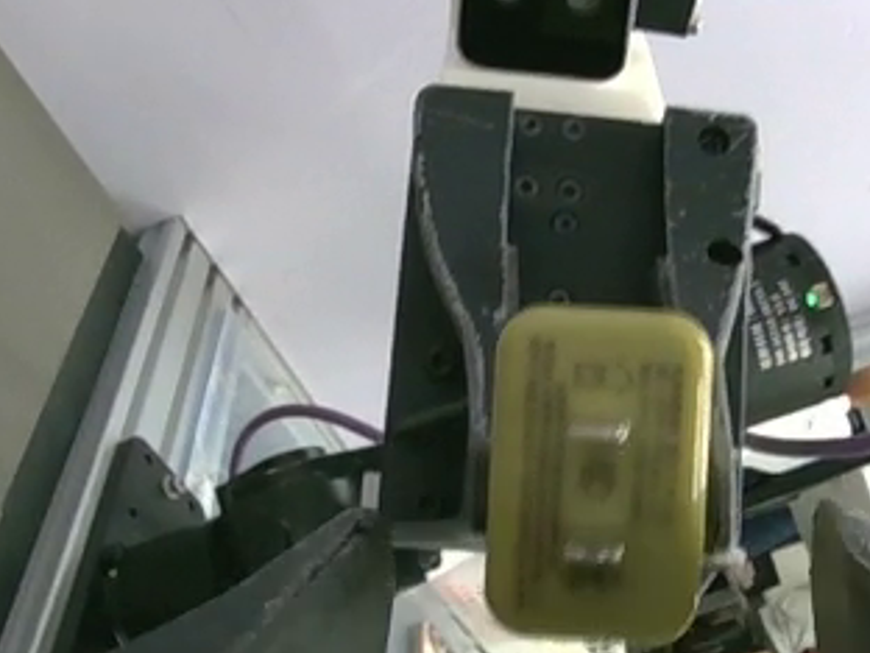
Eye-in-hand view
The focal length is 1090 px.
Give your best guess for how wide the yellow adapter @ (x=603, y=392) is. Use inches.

Approximately 1.0 inches

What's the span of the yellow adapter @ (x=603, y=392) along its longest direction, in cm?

Approximately 4.0 centimetres

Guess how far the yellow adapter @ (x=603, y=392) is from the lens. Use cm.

Approximately 13.1 centimetres

